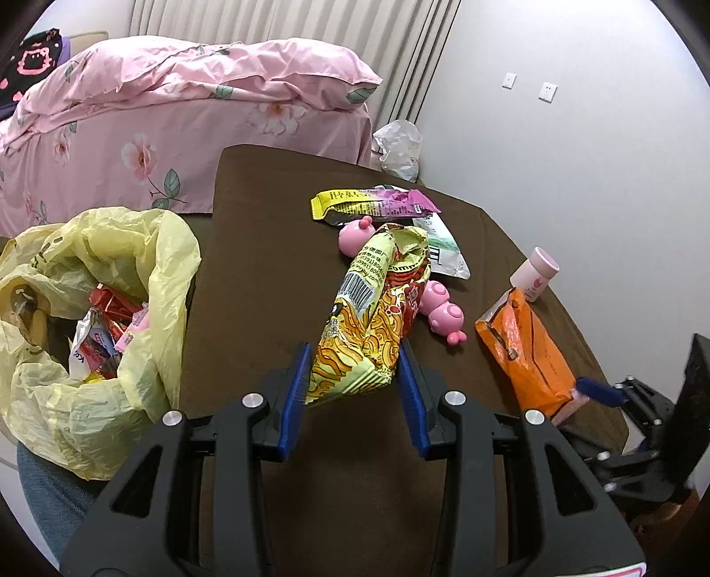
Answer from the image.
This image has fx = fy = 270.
The estimated distance from the pink quilt at (178,110) to the white plastic bag at (400,148) is 158.4 cm.
The direct distance between the pink caterpillar toy at (439,306) and the yellow noodle snack bag at (373,319) works out to 11.6 cm.
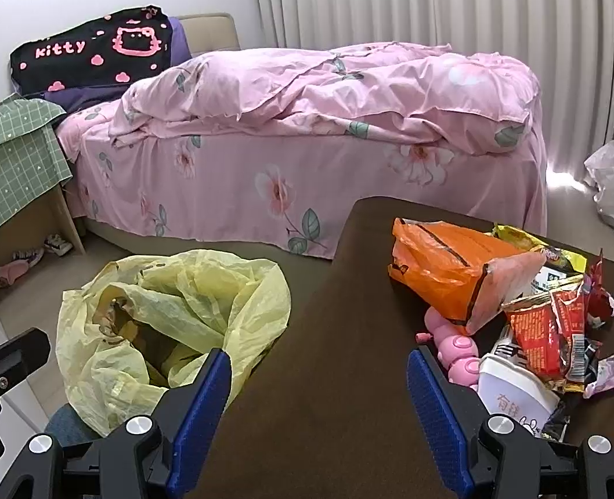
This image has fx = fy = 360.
The estimated distance from the pink toy at (452,346) to the orange bag at (446,269) is 6.1 cm.
The direct distance between the brown table at (318,485) and the white cup at (516,392) works out to 14.4 cm.
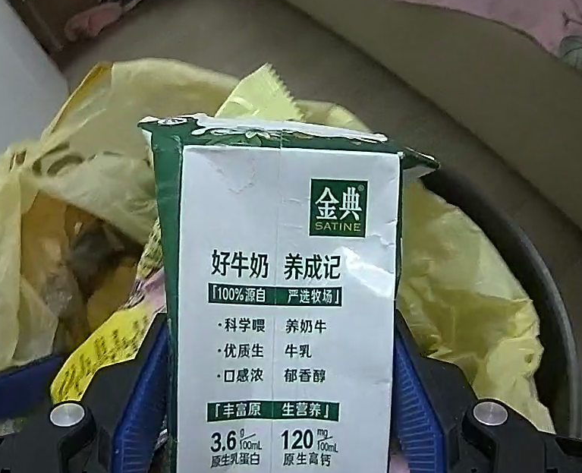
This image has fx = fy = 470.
The estimated distance from point (364,168) to point (92,147) is 13.7 cm.
The direct distance between point (72,64) and the green-and-white milk carton at (284,343) works out to 169.0 cm.
